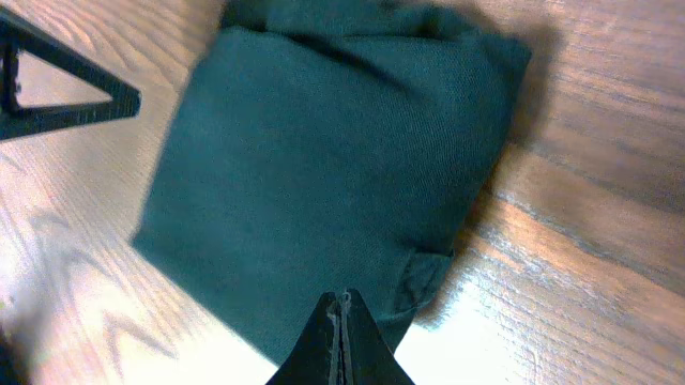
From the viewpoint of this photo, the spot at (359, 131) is 6.7 in away.
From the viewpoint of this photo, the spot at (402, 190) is 6.3 in away.
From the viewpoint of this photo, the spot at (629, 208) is 5.3 in away.
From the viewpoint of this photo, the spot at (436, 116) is 6.1 in away.
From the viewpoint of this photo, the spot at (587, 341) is 5.4 in away.
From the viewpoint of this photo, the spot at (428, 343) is 6.6 in away.
